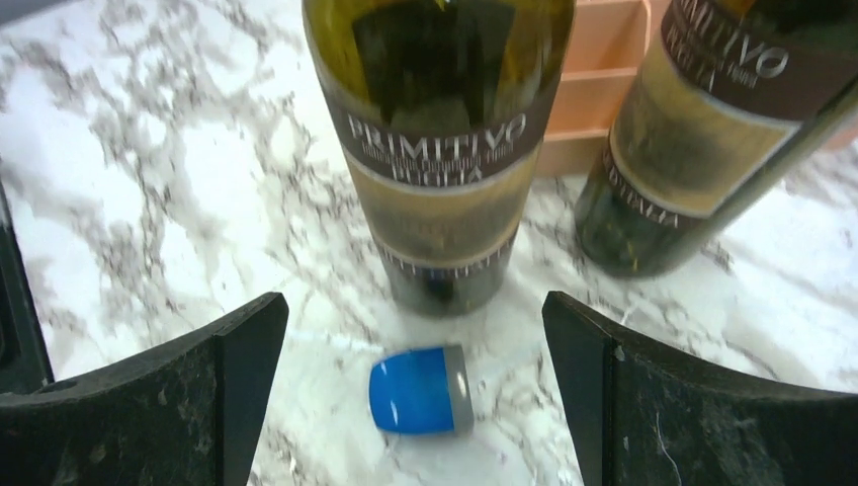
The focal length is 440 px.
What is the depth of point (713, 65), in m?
0.140
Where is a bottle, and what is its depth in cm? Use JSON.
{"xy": [743, 95], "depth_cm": 13.9}
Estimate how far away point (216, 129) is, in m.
0.341
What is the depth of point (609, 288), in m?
0.270
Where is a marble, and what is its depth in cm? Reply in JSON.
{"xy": [183, 199], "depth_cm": 31.3}
